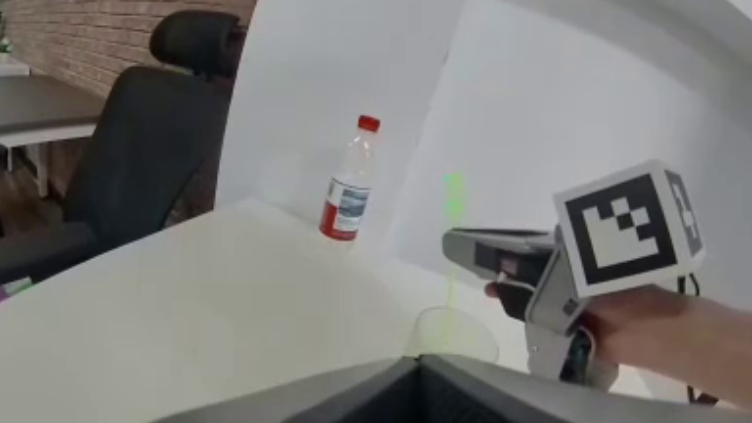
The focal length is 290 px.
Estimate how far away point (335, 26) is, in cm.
42.3
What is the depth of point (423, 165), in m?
0.585
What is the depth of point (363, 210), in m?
0.478
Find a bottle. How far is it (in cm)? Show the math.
Position in the image: (353, 181)
Edge pixels: (336, 239), (367, 116)
Size in pixels = sqrt((367 - 336)^2 + (239 - 116)^2) = 127 px
Real size: about 20.3 cm
Distance from the camera = focal length * real size / size in pixels = 290 * 20.3 / 127 = 46.4 cm
